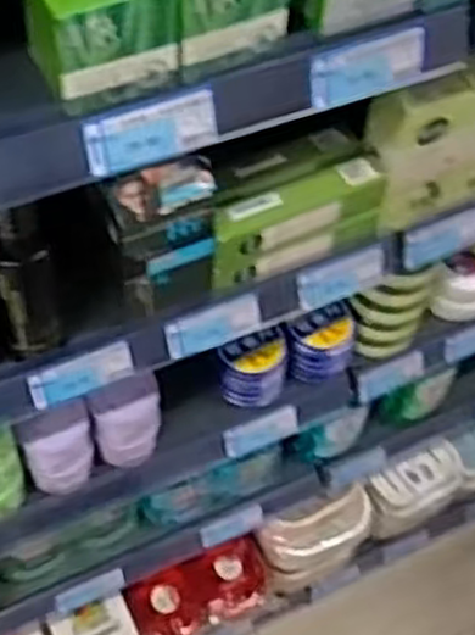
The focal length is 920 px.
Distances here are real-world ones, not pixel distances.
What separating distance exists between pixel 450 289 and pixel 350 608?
801 mm

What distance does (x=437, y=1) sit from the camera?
0.592m

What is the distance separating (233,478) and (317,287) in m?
0.480

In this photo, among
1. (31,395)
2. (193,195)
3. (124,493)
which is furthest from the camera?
(124,493)

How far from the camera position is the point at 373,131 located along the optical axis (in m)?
0.739

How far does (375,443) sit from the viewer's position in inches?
51.55

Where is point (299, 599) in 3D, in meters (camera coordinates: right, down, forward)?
(0.095, 0.440, 1.517)

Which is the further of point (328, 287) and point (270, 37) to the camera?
point (328, 287)

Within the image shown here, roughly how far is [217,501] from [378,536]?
1.251ft

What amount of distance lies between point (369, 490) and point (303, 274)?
0.742 metres

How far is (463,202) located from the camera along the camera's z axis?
839 millimetres

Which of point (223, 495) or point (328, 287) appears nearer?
point (328, 287)

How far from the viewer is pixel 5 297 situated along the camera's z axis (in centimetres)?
64.7

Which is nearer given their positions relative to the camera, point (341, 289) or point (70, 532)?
point (341, 289)

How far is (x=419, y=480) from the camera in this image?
146.5 centimetres

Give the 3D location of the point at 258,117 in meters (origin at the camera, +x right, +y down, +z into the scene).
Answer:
(0.014, -0.128, 0.583)

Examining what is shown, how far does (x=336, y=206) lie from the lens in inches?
29.33

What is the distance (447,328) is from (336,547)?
498 mm

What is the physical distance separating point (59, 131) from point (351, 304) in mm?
531

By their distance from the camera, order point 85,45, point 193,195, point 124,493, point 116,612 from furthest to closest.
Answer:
1. point 116,612
2. point 124,493
3. point 193,195
4. point 85,45

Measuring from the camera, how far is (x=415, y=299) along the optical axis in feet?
3.309

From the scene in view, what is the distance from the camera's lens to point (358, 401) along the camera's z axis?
3.558ft

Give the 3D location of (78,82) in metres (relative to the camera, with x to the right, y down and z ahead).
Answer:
(-0.088, -0.130, 0.498)
